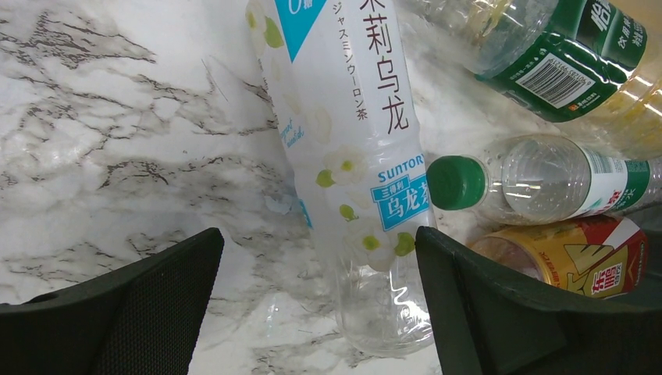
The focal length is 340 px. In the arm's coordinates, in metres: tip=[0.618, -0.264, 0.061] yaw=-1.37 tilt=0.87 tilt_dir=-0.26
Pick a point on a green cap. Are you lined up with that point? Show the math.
Green cap: at (456, 173)
Where the gripper would land if it went straight down: (313, 231)
Error right in the image ~ 0.087 m
Error up in the image ~ 0.024 m
Image right, in the arm's axes = (cos(yaw), sin(yaw)) = (cos(-1.37), sin(-1.37)) = (0.199, -0.980)
Image up, in the arm's axes = (-sin(yaw), cos(yaw)) = (0.980, 0.199)
Move = error right * image right + error up * image up = 0.087 * (0.199, -0.980) + 0.024 * (0.980, 0.199) = (0.041, -0.080) m
Target = tip + move = (0.618, -0.264) + (0.041, -0.080) = (0.659, -0.344) m
Distance to move = sqrt(0.041**2 + (-0.080)**2) = 0.090 m
Lined up (within 0.02 m)? 0.090 >= 0.02, so no
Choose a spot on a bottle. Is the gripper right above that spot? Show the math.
Bottle: at (539, 181)
Where the gripper would land if it went straight down: (313, 231)
Error right in the image ~ 0.160 m
Error up in the image ~ 0.016 m
Image right, in the arm's axes = (cos(yaw), sin(yaw)) = (cos(-1.37), sin(-1.37)) = (0.199, -0.980)
Image up, in the arm's axes = (-sin(yaw), cos(yaw)) = (0.980, 0.199)
Move = error right * image right + error up * image up = 0.160 * (0.199, -0.980) + 0.016 * (0.980, 0.199) = (0.048, -0.154) m
Target = tip + move = (0.618, -0.264) + (0.048, -0.154) = (0.666, -0.418) m
Distance to move = sqrt(0.048**2 + (-0.154)**2) = 0.161 m
Lined up (within 0.02 m)? 0.161 >= 0.02, so no
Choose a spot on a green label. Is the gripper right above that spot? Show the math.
Green label: at (578, 62)
Where the gripper would land if it went straight down: (313, 231)
Error right in the image ~ 0.131 m
Error up in the image ~ 0.082 m
Image right, in the arm's axes = (cos(yaw), sin(yaw)) = (cos(-1.37), sin(-1.37)) = (0.199, -0.980)
Image up, in the arm's axes = (-sin(yaw), cos(yaw)) = (0.980, 0.199)
Move = error right * image right + error up * image up = 0.131 * (0.199, -0.980) + 0.082 * (0.980, 0.199) = (0.106, -0.112) m
Target = tip + move = (0.618, -0.264) + (0.106, -0.112) = (0.724, -0.376) m
Distance to move = sqrt(0.106**2 + (-0.112)**2) = 0.154 m
Lined up (within 0.02 m)? 0.154 >= 0.02, so no
